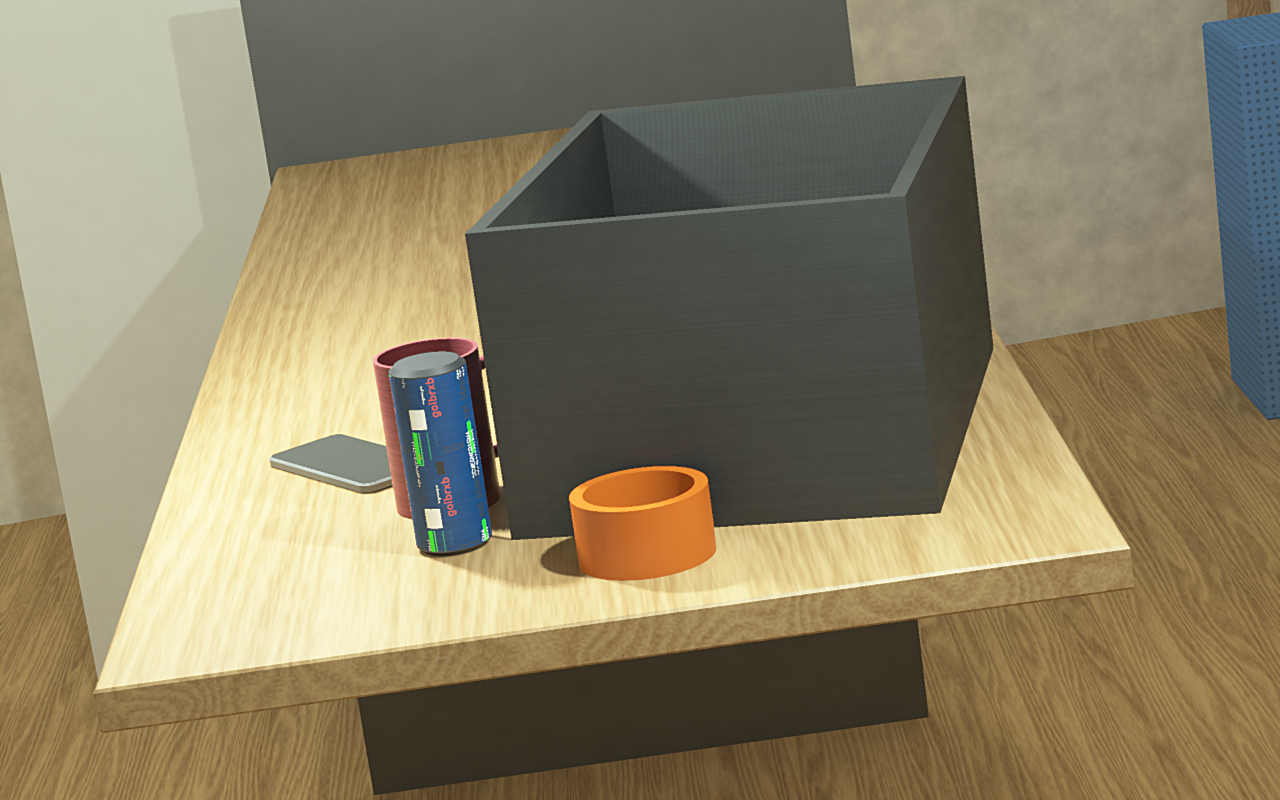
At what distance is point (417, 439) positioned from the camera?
83.83 inches

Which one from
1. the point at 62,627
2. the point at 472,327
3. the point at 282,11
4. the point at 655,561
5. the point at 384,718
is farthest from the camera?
the point at 62,627

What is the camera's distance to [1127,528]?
439.9cm

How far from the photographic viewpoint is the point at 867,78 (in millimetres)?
5229

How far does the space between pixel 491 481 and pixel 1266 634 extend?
193.1cm

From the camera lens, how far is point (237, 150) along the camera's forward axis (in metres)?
4.019

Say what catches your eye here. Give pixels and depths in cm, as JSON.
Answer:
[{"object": "can", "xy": [440, 453], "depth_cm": 212.9}]

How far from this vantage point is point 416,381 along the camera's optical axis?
211.6cm

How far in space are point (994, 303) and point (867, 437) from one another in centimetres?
331.0

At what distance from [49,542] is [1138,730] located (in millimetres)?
2035

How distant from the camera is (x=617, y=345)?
2.112m

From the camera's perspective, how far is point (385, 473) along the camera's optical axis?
7.667 feet

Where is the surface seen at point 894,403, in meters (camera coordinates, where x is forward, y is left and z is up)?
(2.085, -0.170, -0.002)

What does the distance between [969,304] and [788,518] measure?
0.303 metres

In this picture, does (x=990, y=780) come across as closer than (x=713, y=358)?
No

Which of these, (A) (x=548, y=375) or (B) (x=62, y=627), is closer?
(A) (x=548, y=375)

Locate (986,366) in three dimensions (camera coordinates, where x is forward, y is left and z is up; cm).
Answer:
(241.9, -26.8, 2.6)

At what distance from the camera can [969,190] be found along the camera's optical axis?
2392mm
